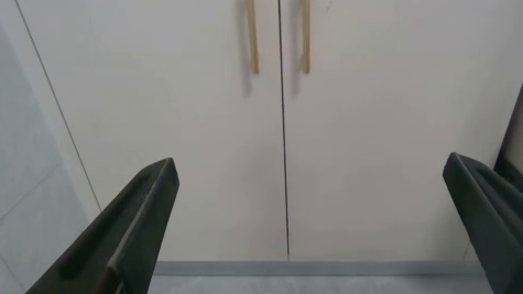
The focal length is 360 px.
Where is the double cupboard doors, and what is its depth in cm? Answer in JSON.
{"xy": [287, 112], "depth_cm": 61.3}
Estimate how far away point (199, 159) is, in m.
0.667
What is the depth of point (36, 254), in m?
0.589
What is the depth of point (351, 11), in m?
0.519
